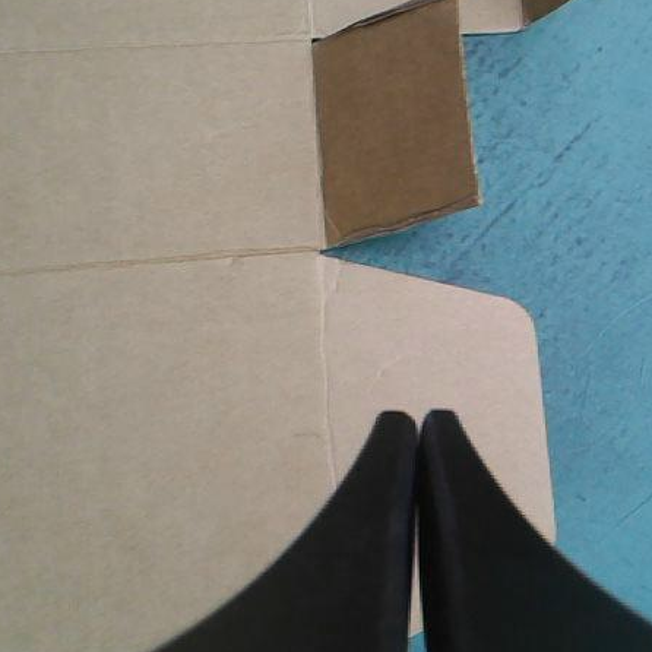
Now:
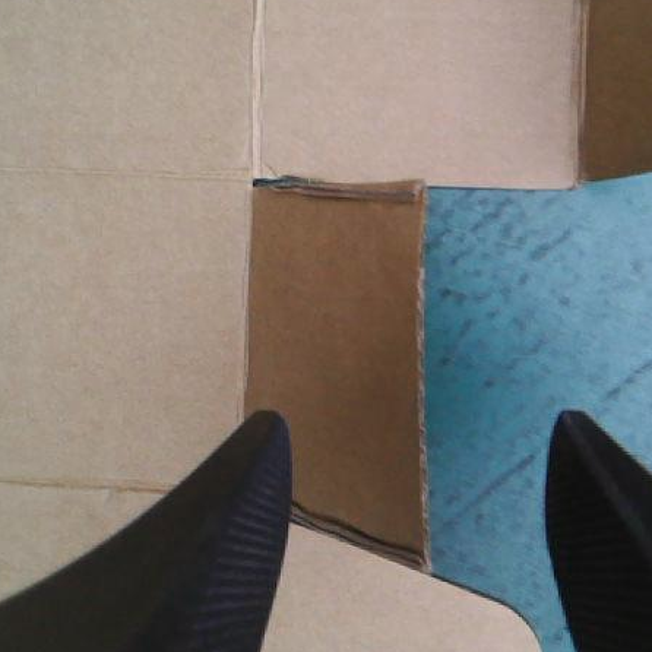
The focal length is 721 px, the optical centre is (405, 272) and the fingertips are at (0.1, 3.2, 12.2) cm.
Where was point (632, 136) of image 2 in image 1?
out of view
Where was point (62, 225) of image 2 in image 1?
[177, 81]
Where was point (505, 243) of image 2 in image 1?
[481, 69]
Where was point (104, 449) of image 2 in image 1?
[225, 230]
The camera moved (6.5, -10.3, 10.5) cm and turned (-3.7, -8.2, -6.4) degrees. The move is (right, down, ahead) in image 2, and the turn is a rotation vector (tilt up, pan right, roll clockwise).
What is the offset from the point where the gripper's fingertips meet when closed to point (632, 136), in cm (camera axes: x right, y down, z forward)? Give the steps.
In image 1: out of view, so can't triangulate
Depth by eye ≈ 20.0 cm
Right of the camera = (x − centre x) × depth / focal length = (632 − 405) × 20.0 / 721 = 6.3 cm
Down from the camera = (y − centre y) × depth / focal length = (136 − 272) × 20.0 / 721 = -3.8 cm
Offset = (right, down, depth) − fingertips = (6.3, -3.8, 20.0) − (0.1, 3.2, 12.2) = (6.2, -7.0, 7.8) cm
Between the fingers? no
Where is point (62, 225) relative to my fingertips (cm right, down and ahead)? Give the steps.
In image 1: (177, 81)
Lens distortion: small
Corrected for the turn = (177, 81) rotated by (3.7, 8.2, 6.4) degrees = (307, 19)
Disparity in x = 307 − 62 = 245 px
Pixels from centre = 307 − 405 = -98 px
Depth = (focal length × move right − pixels from centre × move ahead) / disparity = (721 × 6.5 − (-98) × 10.5) / 245 = (4686.5 − (-1029)) / 245 = 5715.5 / 245 = 23.3 cm
Right of the camera = (x − centre x) × depth / focal length = (62 − 405) × 23.3 / 721 = -11.1 cm
Down from the camera = (y − centre y) × depth / focal length = (225 − 272) × 23.3 / 721 = -1.5 cm
Offset = (right, down, depth) − fingertips = (-11.1, -1.5, 23.3) − (0.1, 3.2, 12.2) = (-11.2, -4.7, 11.1) cm
Between the fingers? no
